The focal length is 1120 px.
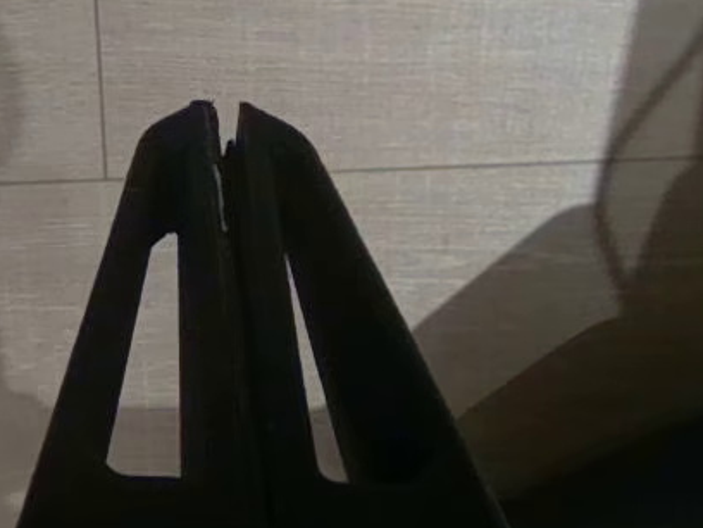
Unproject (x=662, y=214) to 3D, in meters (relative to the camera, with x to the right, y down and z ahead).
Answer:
(0.125, -0.022, 0.496)

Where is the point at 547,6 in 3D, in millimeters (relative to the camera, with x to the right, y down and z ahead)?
(73, -100, 446)

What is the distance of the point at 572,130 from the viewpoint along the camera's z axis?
472 millimetres

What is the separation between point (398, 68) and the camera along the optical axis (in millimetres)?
447

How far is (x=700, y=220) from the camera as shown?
500 millimetres

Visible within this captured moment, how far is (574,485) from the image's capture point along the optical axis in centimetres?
54.1

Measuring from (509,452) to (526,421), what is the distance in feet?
0.058

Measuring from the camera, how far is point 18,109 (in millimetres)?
427

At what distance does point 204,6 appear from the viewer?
422 millimetres

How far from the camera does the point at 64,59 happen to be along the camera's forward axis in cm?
42.1

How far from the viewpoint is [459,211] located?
1.574ft

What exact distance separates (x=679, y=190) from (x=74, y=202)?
0.248 metres

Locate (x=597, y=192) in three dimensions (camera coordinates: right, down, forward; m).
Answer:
(0.097, -0.031, 0.486)

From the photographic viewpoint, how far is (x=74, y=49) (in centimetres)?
42.0
